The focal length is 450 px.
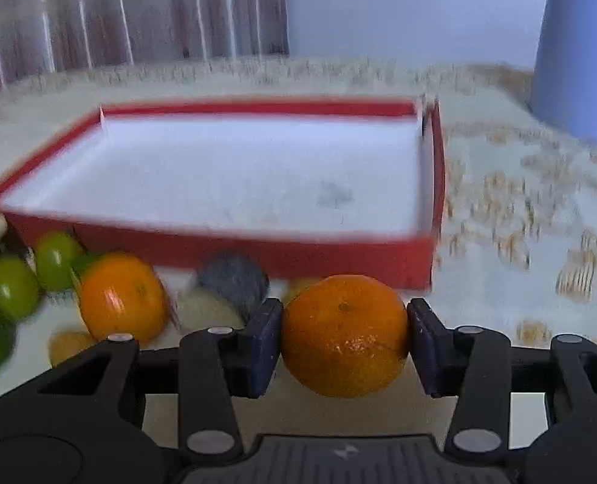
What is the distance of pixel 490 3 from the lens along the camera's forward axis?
34.78 inches

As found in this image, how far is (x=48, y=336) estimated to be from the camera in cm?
22.0

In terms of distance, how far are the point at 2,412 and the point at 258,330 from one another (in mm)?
61

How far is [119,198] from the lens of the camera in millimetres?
329

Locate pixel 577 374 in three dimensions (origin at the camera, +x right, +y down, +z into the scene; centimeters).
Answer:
(5.0, 2.6, 6.9)

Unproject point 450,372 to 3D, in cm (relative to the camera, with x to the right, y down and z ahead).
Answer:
(3.2, 2.8, 9.0)

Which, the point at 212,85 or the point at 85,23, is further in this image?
the point at 85,23

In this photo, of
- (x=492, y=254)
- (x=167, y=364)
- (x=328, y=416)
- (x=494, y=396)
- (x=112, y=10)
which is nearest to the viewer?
(x=494, y=396)

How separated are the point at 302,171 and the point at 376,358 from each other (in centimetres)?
24.0

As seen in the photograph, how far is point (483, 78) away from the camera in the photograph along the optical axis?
518 millimetres

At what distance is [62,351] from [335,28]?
1.221 m

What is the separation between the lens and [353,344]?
113 millimetres

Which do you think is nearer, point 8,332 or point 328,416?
point 328,416

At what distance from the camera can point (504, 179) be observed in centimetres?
31.6

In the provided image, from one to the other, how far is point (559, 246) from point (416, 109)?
0.169 meters

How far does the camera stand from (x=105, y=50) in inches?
38.85

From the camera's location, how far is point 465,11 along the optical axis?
3.063 feet
